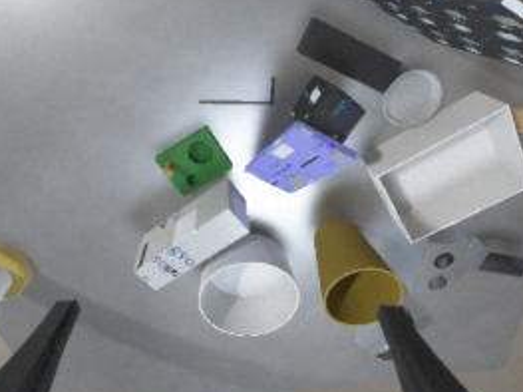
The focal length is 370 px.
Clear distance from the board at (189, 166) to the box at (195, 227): 0.012 m
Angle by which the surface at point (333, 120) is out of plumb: 90°
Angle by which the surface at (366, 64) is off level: 0°
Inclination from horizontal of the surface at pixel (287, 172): 40°
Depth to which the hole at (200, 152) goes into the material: 0.013 m
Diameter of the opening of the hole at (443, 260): 0.025 m
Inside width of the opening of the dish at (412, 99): 0.060 m
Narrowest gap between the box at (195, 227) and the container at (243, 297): 0.026 m
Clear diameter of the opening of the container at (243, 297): 0.126 m
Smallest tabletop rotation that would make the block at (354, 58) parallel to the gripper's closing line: 23°
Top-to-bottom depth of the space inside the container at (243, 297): 0.067 m
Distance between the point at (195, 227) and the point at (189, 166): 0.077 m
